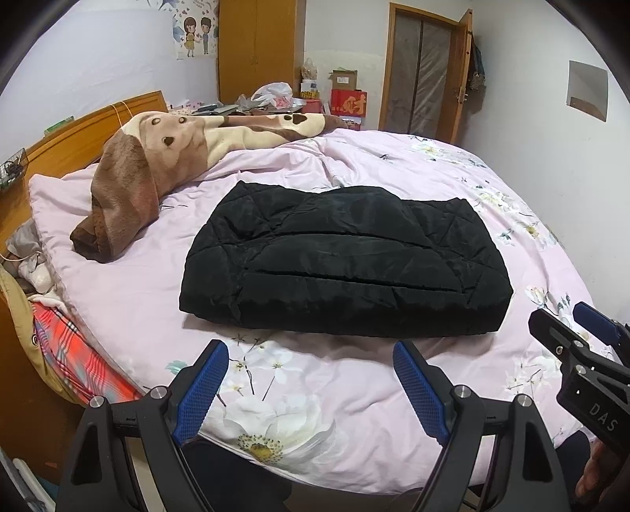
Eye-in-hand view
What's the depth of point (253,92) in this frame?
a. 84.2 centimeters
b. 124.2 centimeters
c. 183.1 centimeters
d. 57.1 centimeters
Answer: c
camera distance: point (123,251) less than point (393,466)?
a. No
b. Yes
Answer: a
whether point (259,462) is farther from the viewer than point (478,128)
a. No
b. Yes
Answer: a
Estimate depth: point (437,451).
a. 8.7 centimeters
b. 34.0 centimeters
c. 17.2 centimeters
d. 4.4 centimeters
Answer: c
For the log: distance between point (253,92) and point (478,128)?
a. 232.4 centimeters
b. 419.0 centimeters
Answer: a
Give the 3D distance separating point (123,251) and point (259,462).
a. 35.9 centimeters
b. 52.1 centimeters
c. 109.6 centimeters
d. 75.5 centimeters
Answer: b
